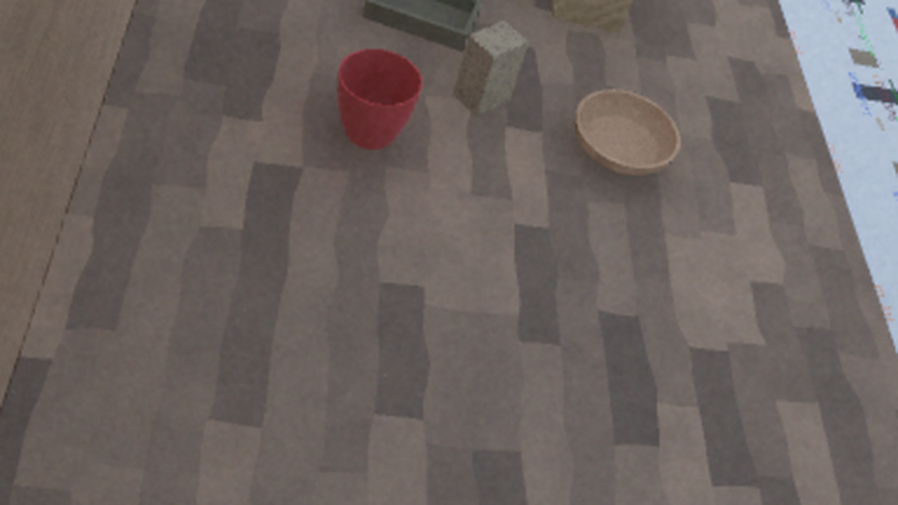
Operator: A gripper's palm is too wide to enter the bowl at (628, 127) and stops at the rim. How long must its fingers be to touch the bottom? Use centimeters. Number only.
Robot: 1.9
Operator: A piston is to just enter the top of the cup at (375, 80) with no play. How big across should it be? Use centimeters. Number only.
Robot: 6.1
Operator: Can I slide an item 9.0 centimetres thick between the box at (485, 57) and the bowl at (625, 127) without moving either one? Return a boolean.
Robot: false
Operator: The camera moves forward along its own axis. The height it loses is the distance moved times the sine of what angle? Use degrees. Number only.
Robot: 50
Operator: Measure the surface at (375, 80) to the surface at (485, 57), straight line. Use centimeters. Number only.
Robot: 9.0
